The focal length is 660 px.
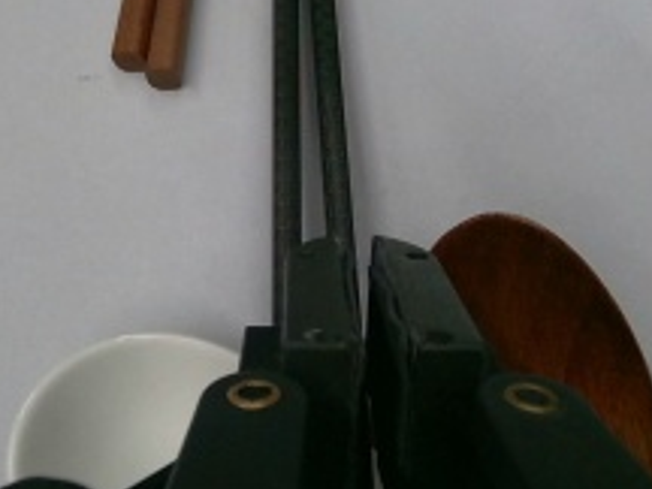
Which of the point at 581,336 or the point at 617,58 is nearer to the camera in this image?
the point at 581,336

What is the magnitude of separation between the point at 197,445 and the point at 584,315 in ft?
0.239

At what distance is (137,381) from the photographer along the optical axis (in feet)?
0.354

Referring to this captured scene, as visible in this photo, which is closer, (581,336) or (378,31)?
(581,336)

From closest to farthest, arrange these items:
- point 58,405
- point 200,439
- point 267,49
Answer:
point 200,439
point 58,405
point 267,49

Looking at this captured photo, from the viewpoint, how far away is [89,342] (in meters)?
0.125

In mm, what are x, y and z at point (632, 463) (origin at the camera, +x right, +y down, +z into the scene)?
(27, 19, 59)

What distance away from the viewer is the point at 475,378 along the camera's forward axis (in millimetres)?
72

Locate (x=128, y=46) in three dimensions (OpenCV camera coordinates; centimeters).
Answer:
(-4.4, -4.3, 14.1)

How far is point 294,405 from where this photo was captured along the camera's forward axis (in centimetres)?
6.5

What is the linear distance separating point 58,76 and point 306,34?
5.8 cm

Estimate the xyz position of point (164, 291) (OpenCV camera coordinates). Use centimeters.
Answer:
(-3.2, 0.9, 12.8)

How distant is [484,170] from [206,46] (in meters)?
0.068

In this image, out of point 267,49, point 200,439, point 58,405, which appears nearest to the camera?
point 200,439

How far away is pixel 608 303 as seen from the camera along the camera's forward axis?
10.9cm

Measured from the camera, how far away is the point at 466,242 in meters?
0.113

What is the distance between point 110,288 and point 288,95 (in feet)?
0.178

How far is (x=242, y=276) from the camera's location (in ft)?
0.423

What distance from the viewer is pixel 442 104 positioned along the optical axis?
14.2cm

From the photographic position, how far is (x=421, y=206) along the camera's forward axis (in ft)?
0.437

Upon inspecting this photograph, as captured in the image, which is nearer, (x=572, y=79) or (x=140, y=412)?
(x=140, y=412)
